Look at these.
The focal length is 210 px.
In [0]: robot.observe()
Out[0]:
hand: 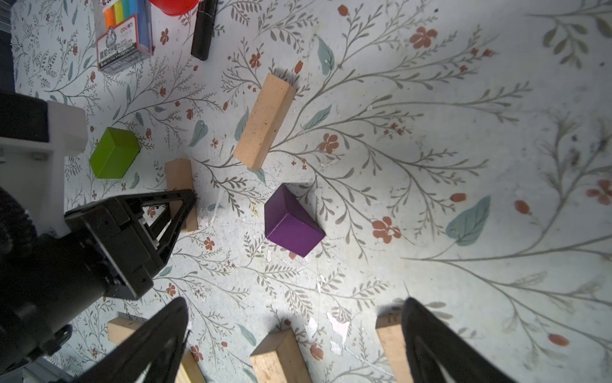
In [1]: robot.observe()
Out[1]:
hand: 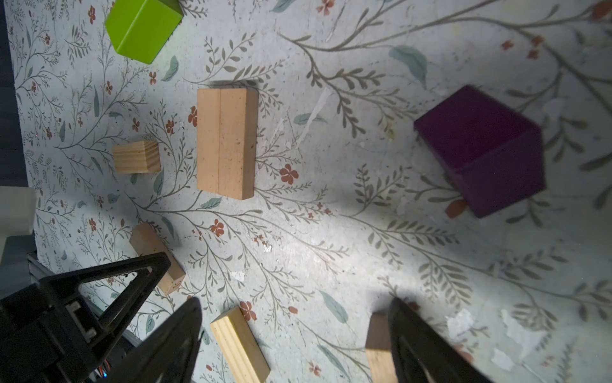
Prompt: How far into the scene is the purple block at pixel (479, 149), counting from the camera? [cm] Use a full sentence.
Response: The camera's distance to the purple block at pixel (479, 149) comes out to 8.6 cm.

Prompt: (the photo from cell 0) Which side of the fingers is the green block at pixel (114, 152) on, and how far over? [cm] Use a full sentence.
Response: The left/right gap between the gripper fingers and the green block at pixel (114, 152) measures 22.0 cm to the left.

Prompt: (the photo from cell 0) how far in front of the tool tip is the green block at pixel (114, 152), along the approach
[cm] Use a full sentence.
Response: Counting only the direction the gripper points, the green block at pixel (114, 152) is ahead of the jaw tips by 19.5 cm.

